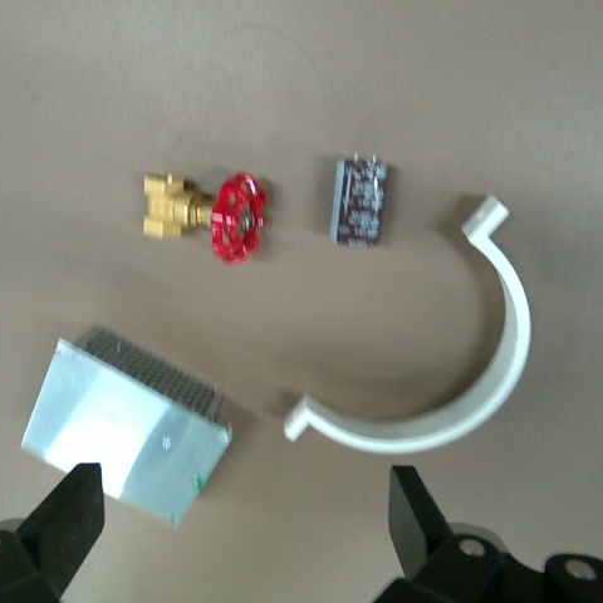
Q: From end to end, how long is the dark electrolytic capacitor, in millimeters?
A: roughly 48 mm
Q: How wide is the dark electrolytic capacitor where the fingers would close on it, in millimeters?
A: roughly 26 mm
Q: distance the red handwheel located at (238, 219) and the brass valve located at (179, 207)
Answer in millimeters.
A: roughly 42 mm
